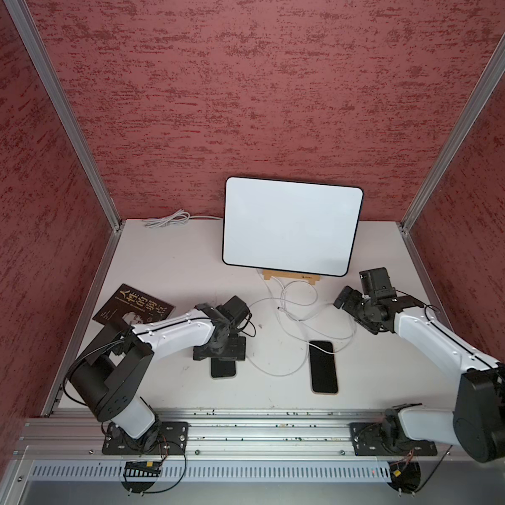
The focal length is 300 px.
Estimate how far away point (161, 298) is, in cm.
100.5
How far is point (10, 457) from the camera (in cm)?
72.4
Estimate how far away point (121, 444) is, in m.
0.74
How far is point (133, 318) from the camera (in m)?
0.94
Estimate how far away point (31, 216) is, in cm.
78.2
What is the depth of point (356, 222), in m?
0.94
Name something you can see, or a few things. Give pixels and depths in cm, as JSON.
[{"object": "wooden board stand", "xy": [312, 278], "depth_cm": 101.1}, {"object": "white slotted cable duct", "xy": [42, 471], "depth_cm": 71.0}, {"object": "coiled white cable at back", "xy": [151, 222], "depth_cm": 119.5}, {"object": "aluminium base rail", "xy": [236, 434], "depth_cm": 77.0}, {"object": "white board black frame", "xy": [308, 227], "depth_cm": 96.7}]
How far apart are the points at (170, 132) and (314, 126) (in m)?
0.45
